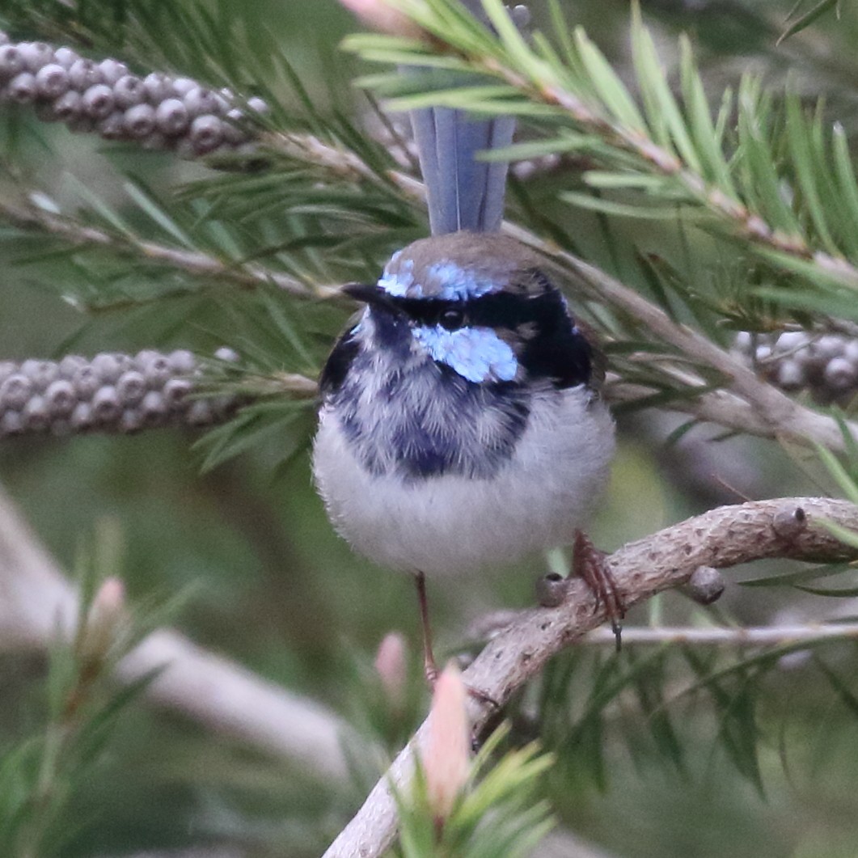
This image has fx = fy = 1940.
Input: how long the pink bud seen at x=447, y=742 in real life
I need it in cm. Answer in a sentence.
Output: My estimate is 2.5cm.
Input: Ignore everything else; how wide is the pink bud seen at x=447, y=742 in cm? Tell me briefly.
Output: Probably around 0.7cm.
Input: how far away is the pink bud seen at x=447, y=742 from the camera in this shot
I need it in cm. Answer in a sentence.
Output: The camera is 30.7cm from the pink bud seen at x=447, y=742.
